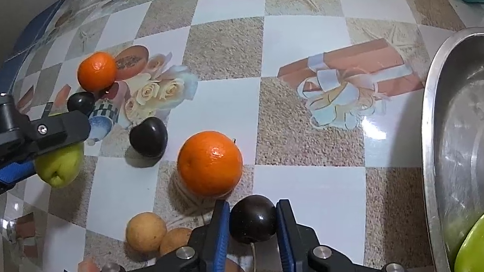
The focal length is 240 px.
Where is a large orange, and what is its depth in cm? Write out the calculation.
Position in the image: (210, 159)
Edge pixels: (177, 164), (242, 164)
Apparent span = 242 - 177 = 65 px
Physical span ~ 3.5 cm
Depth = focal length * physical span / apparent span = 240 * 3.5 / 65 = 12.9 cm
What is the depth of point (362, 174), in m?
0.131
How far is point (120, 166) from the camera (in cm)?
16.8
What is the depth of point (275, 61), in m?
0.166
